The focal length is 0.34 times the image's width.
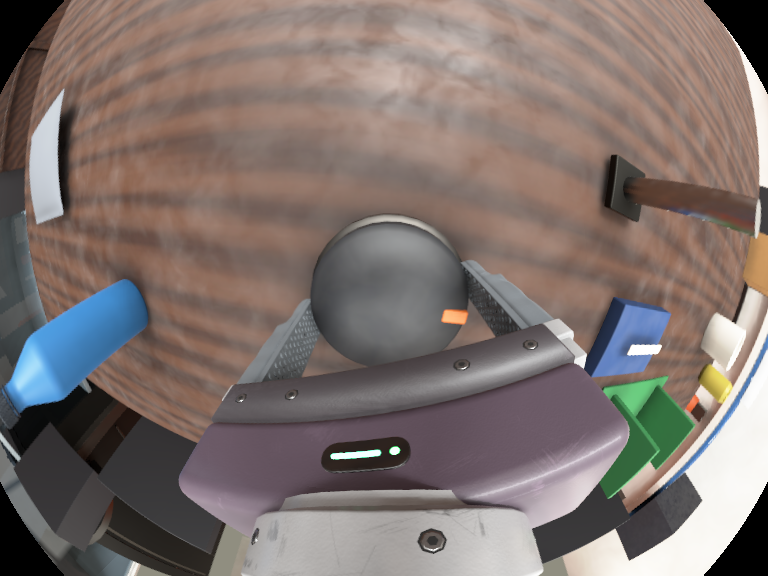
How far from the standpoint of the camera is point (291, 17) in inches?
4.50

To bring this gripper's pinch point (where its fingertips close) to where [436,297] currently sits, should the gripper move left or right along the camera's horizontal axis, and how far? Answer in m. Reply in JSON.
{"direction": "right", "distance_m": 0.030}

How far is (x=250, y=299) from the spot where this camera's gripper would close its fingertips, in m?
0.120

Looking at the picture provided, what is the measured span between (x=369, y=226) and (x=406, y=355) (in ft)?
0.304

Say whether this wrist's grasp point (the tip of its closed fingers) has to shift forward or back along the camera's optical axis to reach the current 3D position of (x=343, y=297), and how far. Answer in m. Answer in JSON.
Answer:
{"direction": "back", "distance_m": 0.023}

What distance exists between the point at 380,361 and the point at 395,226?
0.096 m

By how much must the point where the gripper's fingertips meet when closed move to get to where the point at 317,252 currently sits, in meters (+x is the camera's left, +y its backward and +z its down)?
(0.053, -0.002, -0.032)

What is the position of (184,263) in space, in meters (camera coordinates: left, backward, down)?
(0.186, -0.191, -0.023)

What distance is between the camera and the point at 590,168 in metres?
0.155

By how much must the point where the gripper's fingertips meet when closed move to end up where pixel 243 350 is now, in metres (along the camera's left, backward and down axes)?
(0.141, -0.037, 0.056)

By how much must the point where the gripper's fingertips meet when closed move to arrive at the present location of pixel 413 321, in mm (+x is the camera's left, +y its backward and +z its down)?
(-16, 18, 17)

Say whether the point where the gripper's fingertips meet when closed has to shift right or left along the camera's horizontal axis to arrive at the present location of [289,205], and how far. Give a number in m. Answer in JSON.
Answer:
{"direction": "left", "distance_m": 0.073}

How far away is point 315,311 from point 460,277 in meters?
0.098

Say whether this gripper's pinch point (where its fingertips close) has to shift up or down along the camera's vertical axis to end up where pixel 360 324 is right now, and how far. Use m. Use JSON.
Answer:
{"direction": "down", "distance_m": 0.019}

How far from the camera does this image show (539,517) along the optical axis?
0.125ft

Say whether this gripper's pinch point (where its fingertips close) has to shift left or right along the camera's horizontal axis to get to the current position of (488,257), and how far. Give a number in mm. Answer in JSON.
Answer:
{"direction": "right", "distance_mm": 77}

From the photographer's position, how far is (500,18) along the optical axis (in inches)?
4.37

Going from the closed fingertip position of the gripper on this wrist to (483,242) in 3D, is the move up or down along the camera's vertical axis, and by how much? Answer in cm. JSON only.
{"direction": "up", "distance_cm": 3.9}

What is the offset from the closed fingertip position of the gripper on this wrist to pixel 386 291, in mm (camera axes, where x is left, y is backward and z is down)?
(2, 25, -3)

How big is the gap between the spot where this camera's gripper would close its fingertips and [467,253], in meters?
0.067
